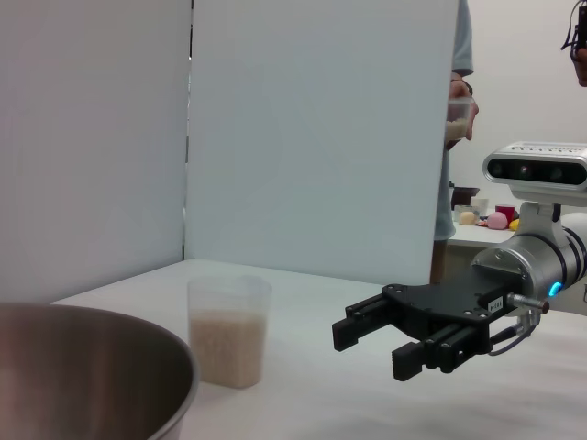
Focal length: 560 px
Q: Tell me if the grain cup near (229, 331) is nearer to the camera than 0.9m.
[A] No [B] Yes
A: B
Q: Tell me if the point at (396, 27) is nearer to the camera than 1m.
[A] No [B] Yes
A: B
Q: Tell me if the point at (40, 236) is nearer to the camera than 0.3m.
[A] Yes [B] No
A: B
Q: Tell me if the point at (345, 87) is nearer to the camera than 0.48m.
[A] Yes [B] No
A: B
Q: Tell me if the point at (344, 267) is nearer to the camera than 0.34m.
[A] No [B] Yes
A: A
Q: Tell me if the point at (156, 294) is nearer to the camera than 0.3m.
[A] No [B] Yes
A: A
